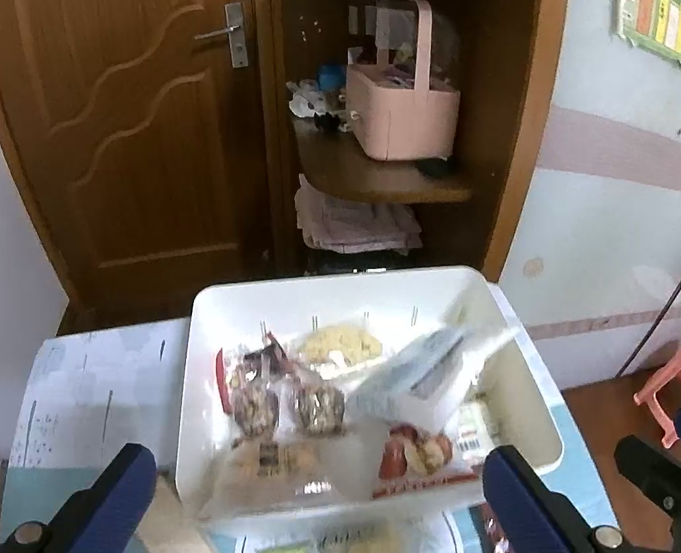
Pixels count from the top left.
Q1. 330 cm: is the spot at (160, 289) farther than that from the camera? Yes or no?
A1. no

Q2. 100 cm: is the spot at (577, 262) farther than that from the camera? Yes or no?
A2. no

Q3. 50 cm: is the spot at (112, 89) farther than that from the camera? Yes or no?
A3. yes

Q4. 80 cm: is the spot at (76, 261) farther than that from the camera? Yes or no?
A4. yes

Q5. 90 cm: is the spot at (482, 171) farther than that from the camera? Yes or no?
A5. no

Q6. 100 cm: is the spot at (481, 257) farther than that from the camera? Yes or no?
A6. no

